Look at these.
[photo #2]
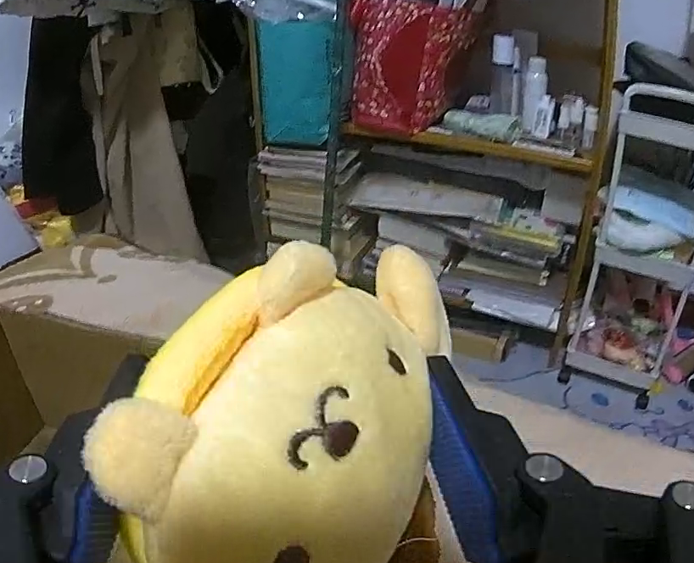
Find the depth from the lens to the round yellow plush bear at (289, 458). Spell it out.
Eight centimetres
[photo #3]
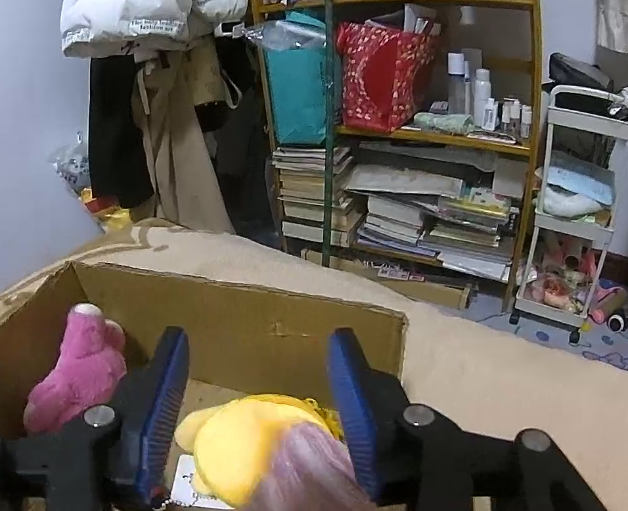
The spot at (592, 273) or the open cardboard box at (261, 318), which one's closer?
The open cardboard box at (261, 318)
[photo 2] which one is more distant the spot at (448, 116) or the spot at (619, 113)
The spot at (448, 116)
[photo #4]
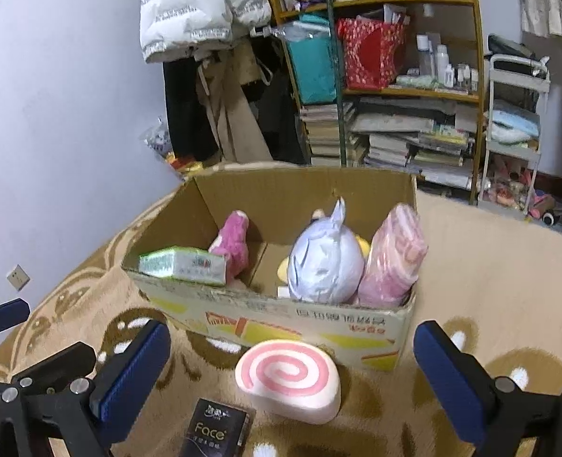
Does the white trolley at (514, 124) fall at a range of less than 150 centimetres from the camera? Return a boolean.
True
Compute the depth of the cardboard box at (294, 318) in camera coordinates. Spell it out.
Nineteen centimetres
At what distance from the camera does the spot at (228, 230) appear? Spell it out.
Thirty-two centimetres
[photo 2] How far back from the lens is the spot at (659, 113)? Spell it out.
Sixty-seven centimetres
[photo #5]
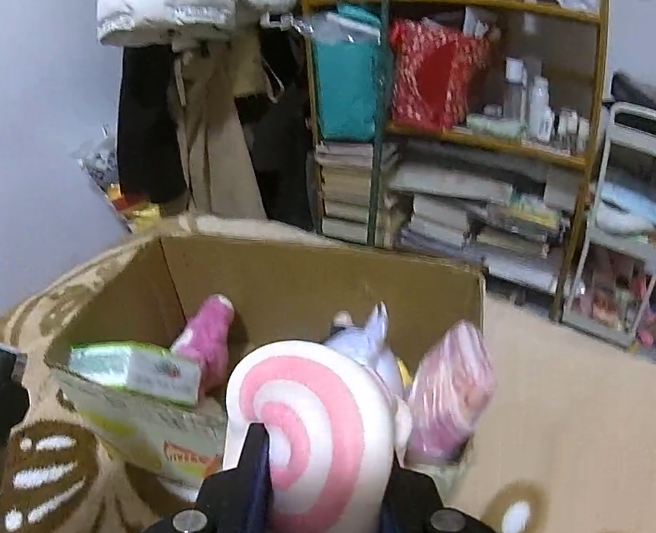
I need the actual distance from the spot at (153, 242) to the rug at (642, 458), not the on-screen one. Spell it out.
Forty-two centimetres
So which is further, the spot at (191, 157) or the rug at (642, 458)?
The spot at (191, 157)
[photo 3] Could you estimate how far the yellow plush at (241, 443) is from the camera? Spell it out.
Twenty-two centimetres
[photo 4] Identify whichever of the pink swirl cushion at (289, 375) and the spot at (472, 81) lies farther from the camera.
The spot at (472, 81)
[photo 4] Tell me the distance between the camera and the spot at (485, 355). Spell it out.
Twenty centimetres
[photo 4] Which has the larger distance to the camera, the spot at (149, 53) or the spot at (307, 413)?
The spot at (149, 53)
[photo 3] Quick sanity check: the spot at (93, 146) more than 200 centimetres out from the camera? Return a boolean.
False
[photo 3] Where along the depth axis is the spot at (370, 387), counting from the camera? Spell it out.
Nine centimetres
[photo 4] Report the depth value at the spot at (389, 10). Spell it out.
Sixty-six centimetres
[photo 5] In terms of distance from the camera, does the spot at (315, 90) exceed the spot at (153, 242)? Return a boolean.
True
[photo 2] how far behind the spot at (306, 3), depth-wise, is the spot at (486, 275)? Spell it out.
Nineteen centimetres
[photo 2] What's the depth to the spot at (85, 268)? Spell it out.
Fifty-three centimetres
